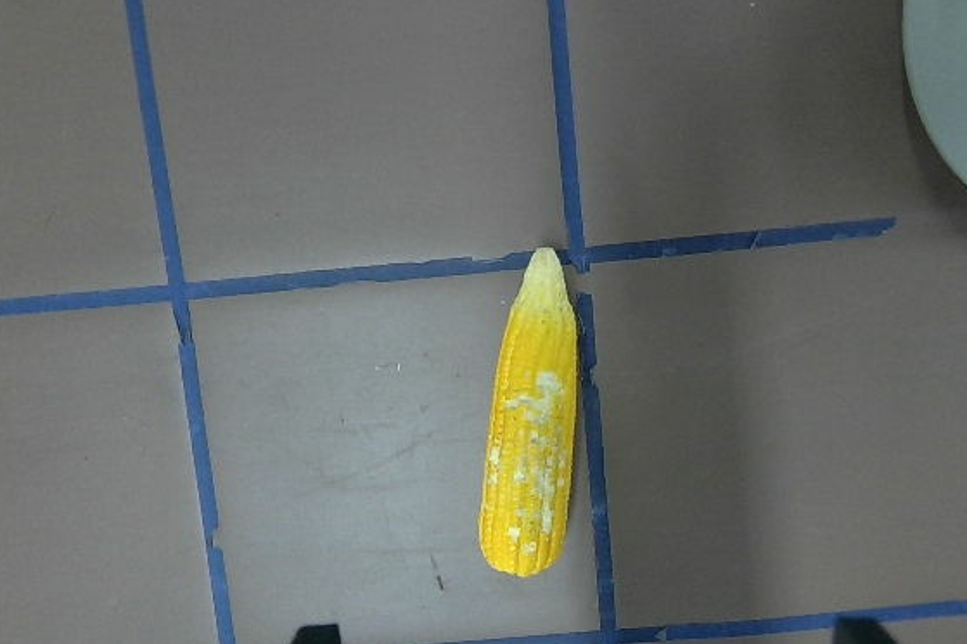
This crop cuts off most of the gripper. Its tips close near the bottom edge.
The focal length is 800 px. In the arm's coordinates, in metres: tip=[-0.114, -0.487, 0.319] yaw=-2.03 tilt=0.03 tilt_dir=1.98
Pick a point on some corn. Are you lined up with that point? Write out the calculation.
Corn: pixel (531, 440)
Where the gripper would land: (550, 390)
Gap right in the image ≈ -0.011 m
Gap up in the image ≈ -0.028 m
Image right, in the arm's axes = (cos(yaw), sin(yaw)) = (cos(-2.03), sin(-2.03)) = (-0.443, -0.896)
Image up, in the arm's axes = (-sin(yaw), cos(yaw)) = (0.896, -0.443)
Move = gap right × image right + gap up × image up = -0.011 × (-0.443, -0.896) + (-0.028) × (0.896, -0.443) = (-0.020, 0.022) m
Goal = tip + move = (-0.114, -0.487) + (-0.020, 0.022) = (-0.134, -0.465) m
Length of the move = √((-0.020)² + 0.022²) = 0.030 m
Lined up (within 0.02 m)? 0.030 ≥ 0.02, so no
